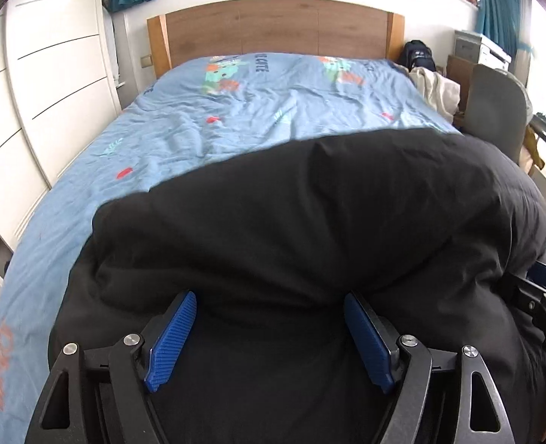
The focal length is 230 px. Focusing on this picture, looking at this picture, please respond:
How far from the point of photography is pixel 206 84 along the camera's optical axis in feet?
2.79

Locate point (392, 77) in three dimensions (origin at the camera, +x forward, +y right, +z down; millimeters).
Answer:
(893, 600, -729)

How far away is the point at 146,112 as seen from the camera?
739 mm

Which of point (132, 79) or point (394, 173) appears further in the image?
point (132, 79)

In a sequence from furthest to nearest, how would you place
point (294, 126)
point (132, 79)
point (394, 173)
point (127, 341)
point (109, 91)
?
point (132, 79), point (109, 91), point (294, 126), point (394, 173), point (127, 341)

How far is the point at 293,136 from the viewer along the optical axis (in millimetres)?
500

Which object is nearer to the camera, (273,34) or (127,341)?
(127,341)

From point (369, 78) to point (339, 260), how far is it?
1100 millimetres

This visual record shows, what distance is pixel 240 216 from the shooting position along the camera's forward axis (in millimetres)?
102

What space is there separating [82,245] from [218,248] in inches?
13.94

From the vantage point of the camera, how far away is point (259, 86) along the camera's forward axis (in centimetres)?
82.0

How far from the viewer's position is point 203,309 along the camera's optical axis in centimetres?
11.4

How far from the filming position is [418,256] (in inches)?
3.66

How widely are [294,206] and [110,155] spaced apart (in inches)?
25.87

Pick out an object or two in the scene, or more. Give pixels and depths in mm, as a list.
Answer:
- large black padded jacket (302, 218): 99 mm
- blue bed (227, 123): 569 mm
- wooden headboard (276, 32): 990 mm

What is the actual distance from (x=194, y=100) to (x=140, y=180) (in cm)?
51.6

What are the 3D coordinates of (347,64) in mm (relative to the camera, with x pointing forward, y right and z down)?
(912, 368, -775)

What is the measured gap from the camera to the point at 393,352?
0.202 ft
